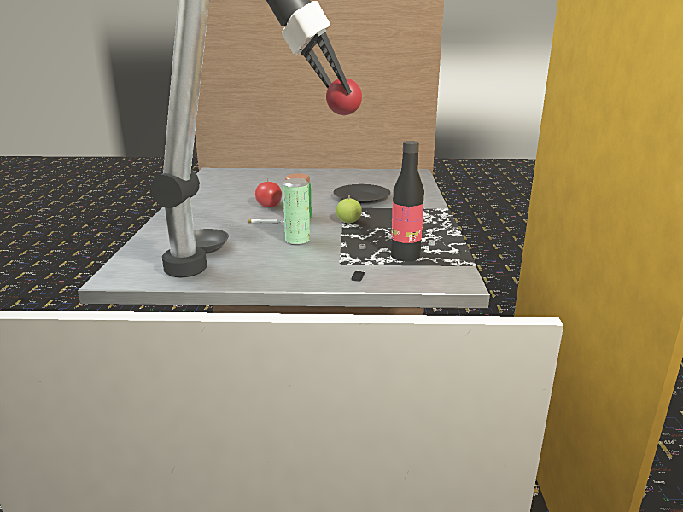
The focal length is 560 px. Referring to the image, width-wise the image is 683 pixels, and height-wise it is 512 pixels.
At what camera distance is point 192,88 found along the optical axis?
91.7 centimetres

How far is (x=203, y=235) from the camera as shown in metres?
1.21

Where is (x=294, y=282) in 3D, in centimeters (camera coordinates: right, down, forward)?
(-8.5, 4.8, 102.6)

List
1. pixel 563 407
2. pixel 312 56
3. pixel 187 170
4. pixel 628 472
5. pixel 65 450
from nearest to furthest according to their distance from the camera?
1. pixel 65 450
2. pixel 312 56
3. pixel 187 170
4. pixel 628 472
5. pixel 563 407

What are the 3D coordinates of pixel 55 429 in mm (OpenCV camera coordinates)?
(-380, 231, 742)

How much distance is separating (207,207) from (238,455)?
80.2 centimetres

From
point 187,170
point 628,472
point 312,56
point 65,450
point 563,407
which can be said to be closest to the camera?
point 65,450

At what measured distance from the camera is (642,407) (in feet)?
3.64

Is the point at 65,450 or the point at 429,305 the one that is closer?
the point at 65,450

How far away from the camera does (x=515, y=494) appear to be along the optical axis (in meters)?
0.77

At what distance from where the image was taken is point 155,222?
4.339 feet

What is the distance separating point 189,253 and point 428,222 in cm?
56.7

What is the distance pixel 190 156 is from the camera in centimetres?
98.0

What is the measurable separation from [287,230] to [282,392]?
20.68 inches

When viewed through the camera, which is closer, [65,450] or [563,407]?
[65,450]

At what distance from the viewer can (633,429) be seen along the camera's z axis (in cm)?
114.6

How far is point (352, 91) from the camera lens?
85.0cm

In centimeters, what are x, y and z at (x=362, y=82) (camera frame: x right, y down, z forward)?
(6.3, -52.2, 167.9)

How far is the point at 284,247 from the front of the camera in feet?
3.87

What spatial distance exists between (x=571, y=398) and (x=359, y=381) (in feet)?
3.25

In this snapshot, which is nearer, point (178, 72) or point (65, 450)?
point (65, 450)

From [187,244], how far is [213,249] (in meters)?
0.11

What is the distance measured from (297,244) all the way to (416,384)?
0.55 meters
